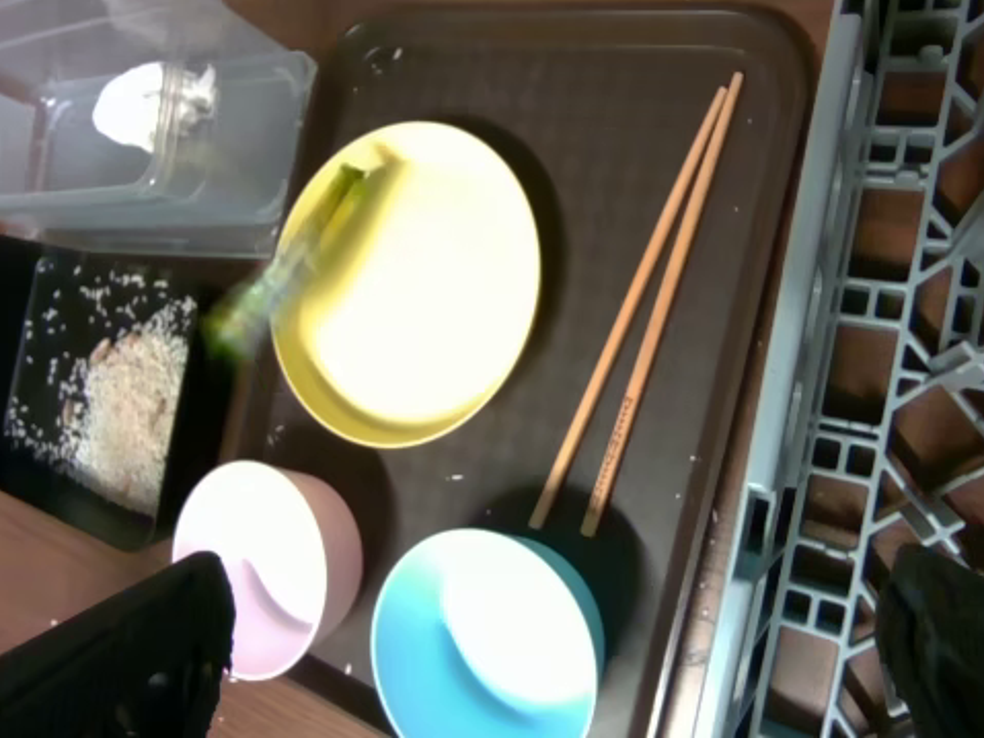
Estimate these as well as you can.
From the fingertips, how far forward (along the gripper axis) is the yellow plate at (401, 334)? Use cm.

29.2cm

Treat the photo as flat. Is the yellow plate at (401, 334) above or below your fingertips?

above

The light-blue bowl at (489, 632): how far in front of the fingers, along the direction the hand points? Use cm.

18.8cm

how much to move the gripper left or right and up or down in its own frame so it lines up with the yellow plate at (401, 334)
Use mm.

left 86mm / down 75mm

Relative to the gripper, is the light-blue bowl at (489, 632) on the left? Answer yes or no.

yes

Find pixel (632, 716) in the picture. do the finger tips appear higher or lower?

higher

